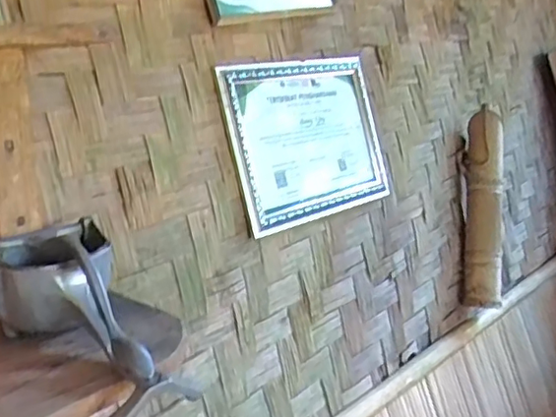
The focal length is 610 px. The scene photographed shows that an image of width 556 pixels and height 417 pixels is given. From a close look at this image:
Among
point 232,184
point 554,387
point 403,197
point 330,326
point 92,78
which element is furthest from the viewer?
point 554,387

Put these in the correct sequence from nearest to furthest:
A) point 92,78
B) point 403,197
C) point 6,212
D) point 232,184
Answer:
point 6,212, point 92,78, point 232,184, point 403,197

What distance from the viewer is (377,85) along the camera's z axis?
1175 mm

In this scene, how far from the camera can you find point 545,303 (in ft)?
5.182

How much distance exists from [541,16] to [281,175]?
1319mm

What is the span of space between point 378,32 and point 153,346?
846 millimetres

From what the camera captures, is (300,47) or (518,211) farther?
(518,211)

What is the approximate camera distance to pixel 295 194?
96.4 cm

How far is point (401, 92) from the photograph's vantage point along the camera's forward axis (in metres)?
1.239

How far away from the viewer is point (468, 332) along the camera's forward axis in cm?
126.3

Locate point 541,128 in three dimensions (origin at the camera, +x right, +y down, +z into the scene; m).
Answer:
(0.723, -0.220, 1.689)

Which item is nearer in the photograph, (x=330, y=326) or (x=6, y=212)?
(x=6, y=212)

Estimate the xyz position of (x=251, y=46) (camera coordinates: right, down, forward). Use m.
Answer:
(-0.042, -0.255, 0.957)

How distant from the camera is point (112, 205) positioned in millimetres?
753

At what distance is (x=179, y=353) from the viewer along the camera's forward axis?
1.888ft

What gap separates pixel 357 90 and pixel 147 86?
448 millimetres

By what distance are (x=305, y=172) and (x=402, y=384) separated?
1.419 ft

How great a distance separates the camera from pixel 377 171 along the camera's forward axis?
44.41 inches

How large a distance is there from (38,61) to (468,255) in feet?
3.235

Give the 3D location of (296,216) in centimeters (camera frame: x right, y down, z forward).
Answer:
(2.9, 1.3, 96.1)

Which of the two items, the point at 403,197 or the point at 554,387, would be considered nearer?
the point at 403,197

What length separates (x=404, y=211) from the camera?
119.3 centimetres

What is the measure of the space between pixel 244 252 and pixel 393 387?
41.4 cm
